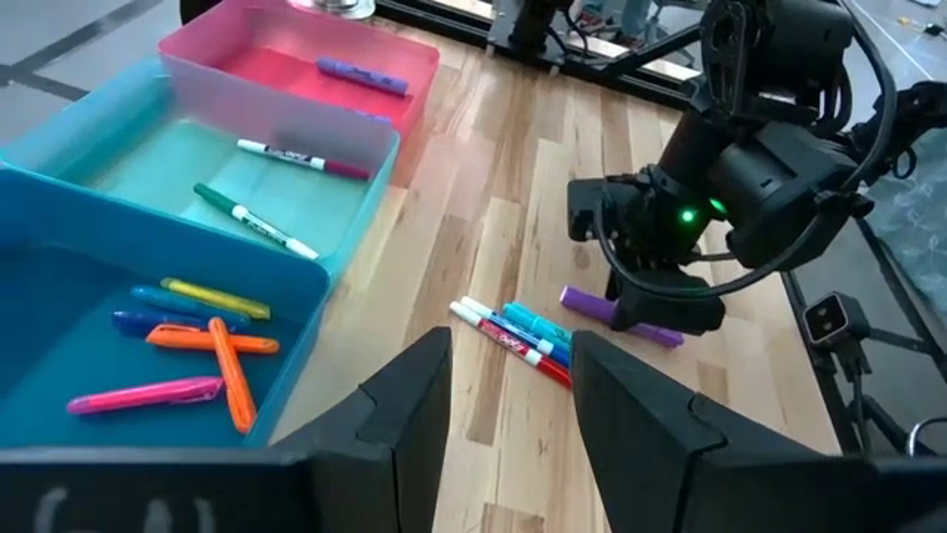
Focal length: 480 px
- end effector advance needed to reach the orange marker at (238, 390): 18.4 cm.
- the blue bin at (86, 246) horizontal offset from tool tip: Left by 31.4 cm.
- Up/down to aim the jaws at the orange marker at (238, 390) (camera frame): Down.
